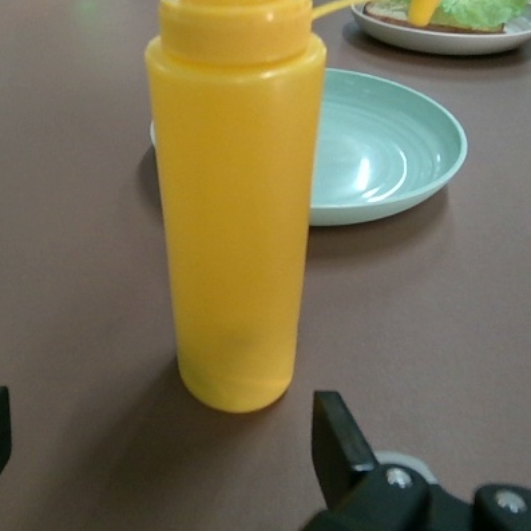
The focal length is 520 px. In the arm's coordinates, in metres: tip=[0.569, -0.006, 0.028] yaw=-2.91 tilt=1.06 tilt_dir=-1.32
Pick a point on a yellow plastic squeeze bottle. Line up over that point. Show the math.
Yellow plastic squeeze bottle: at (237, 56)
Going straight down, the gripper lands at: (174, 455)
Gap right in the picture ≈ 0.024 m
Gap up in the picture ≈ 0.015 m
Picture right, in the arm's axes = (cos(yaw), sin(yaw)) = (cos(-2.91), sin(-2.91)) = (-0.973, -0.230)
Picture up, in the arm's axes = (-sin(yaw), cos(yaw)) = (0.230, -0.973)
Move = gap right · picture right + gap up · picture up = 0.024 · (-0.973, -0.230) + 0.015 · (0.230, -0.973) = (-0.020, -0.020) m
Goal = tip + move = (0.569, -0.006) + (-0.020, -0.020) = (0.549, -0.026) m
Distance to move = √((-0.020)² + (-0.020)²) = 0.028 m
Lined up already (within 0.02 m)? 0.028 ≥ 0.02, so no
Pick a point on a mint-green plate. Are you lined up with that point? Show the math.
Mint-green plate: at (391, 149)
Going straight down, the gripper lands at: (174, 455)
Gap right in the picture ≈ 0.139 m
Gap up in the picture ≈ 0.201 m
Picture right, in the arm's axes = (cos(yaw), sin(yaw)) = (cos(-2.91), sin(-2.91)) = (-0.973, -0.230)
Picture up, in the arm's axes = (-sin(yaw), cos(yaw)) = (0.230, -0.973)
Move = gap right · picture right + gap up · picture up = 0.139 · (-0.973, -0.230) + 0.201 · (0.230, -0.973) = (-0.089, -0.228) m
Goal = tip + move = (0.569, -0.006) + (-0.089, -0.228) = (0.480, -0.234) m
Distance to move = √((-0.089)² + (-0.228)²) = 0.245 m
Lined up (within 0.02 m)? 0.245 ≥ 0.02, so no
